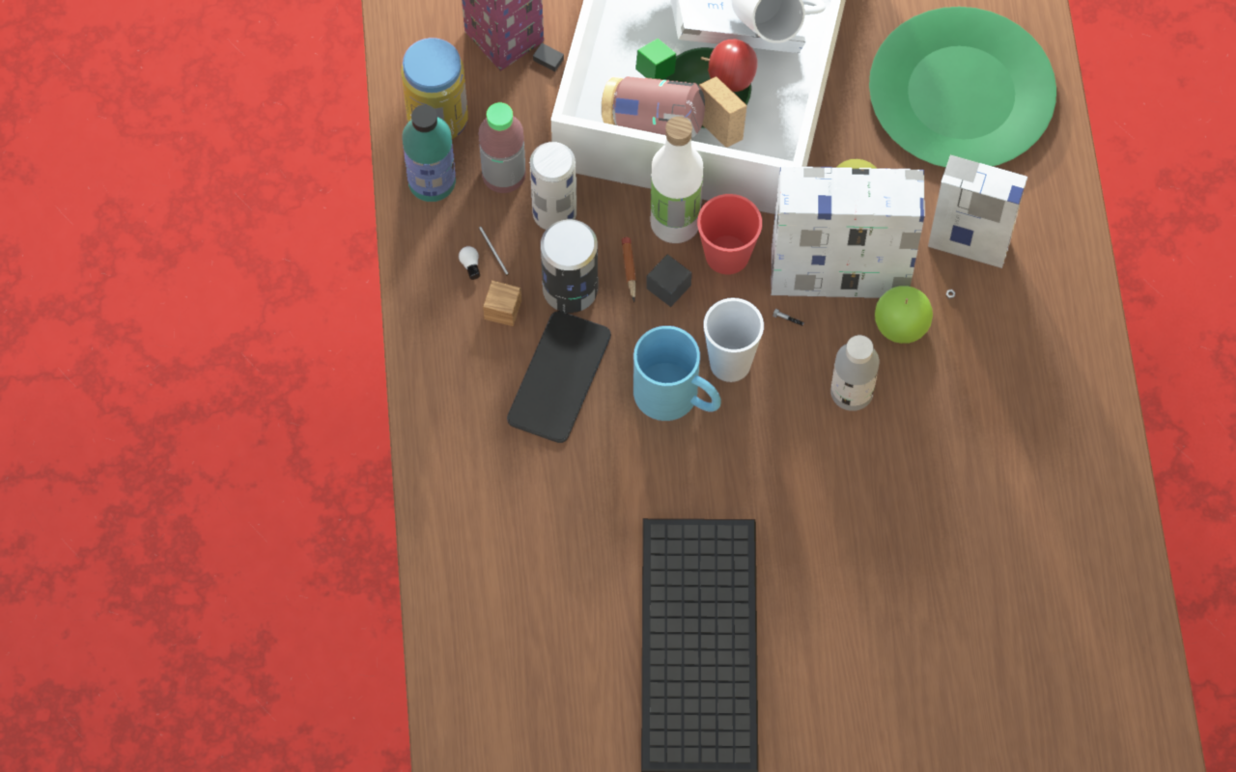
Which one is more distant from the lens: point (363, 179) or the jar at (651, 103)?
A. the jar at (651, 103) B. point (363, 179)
B
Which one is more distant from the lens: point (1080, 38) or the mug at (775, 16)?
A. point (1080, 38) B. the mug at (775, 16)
A
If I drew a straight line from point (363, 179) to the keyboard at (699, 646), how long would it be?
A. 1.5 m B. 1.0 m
A
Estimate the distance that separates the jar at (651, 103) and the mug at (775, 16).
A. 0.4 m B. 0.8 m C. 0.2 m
C
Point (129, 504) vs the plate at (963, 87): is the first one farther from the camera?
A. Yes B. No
A
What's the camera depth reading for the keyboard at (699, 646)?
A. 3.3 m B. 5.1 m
A
